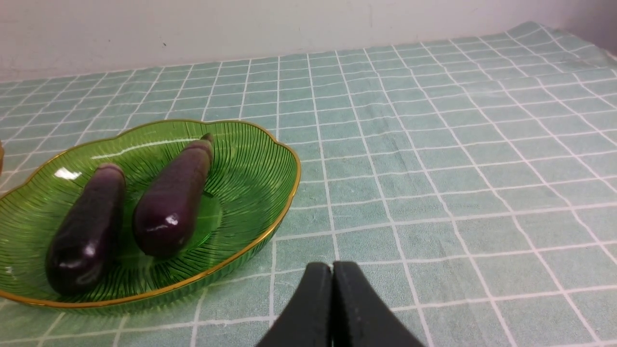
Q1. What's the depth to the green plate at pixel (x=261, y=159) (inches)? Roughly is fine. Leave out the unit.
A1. 17

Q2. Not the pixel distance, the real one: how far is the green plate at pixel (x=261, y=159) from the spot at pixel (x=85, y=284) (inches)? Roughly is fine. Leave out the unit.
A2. 7

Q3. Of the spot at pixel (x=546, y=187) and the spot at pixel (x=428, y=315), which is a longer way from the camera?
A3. spot at pixel (x=546, y=187)

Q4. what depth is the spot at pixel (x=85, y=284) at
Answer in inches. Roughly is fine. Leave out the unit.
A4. 12

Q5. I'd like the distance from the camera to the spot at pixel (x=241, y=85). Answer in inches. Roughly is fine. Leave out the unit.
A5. 26

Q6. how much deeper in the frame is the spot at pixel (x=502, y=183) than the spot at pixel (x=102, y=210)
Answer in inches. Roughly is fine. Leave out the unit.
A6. 2

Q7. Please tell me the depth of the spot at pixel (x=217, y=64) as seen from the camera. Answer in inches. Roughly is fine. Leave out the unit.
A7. 29

